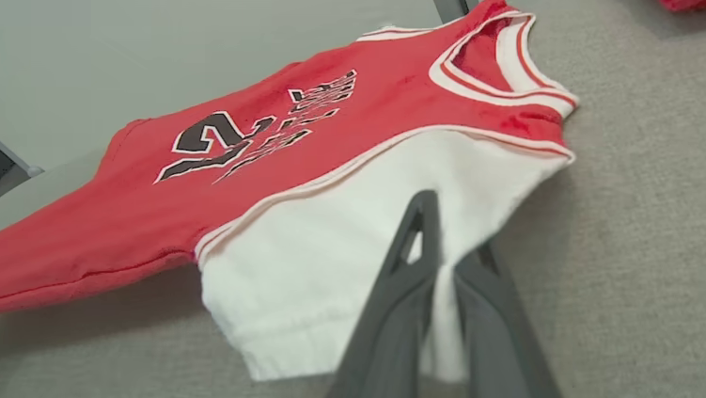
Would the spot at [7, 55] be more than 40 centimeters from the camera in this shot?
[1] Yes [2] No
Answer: 1
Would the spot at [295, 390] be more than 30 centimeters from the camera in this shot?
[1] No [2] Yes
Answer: 1
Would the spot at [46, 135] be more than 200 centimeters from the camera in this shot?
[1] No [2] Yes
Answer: 1
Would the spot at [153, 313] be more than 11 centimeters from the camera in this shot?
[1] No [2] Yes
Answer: 2
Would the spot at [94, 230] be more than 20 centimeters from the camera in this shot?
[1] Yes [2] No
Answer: 1
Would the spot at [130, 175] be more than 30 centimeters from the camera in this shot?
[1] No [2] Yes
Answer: 2
